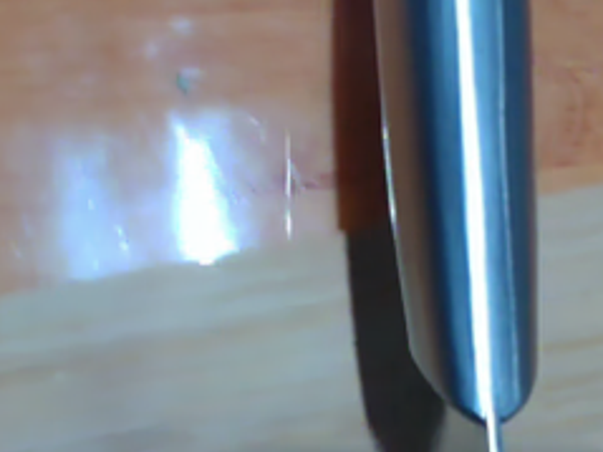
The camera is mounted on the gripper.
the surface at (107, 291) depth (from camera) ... 26.4 cm
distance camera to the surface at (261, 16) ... 28.8 cm
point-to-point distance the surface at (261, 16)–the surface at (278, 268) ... 6.4 cm
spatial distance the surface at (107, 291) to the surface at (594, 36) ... 13.7 cm
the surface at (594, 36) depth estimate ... 29.4 cm
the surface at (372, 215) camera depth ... 28.3 cm
